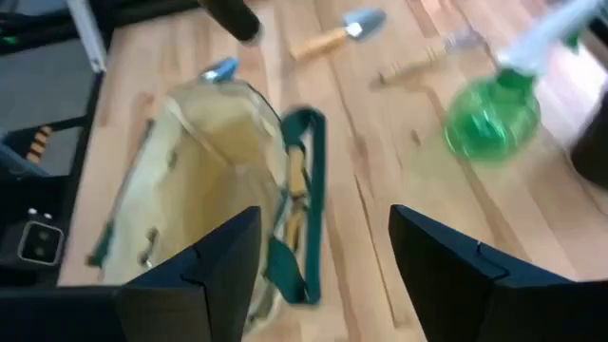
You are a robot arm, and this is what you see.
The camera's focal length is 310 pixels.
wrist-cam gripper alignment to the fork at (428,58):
16.6 cm to the right; 4.8 cm up
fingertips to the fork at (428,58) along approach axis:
36.2 cm
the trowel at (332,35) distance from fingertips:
41.9 cm
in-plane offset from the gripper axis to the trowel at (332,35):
3.3 cm to the right; 7.9 cm up
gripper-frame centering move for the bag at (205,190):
11.0 cm to the left; 7.7 cm down
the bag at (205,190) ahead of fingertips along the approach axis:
19.2 cm
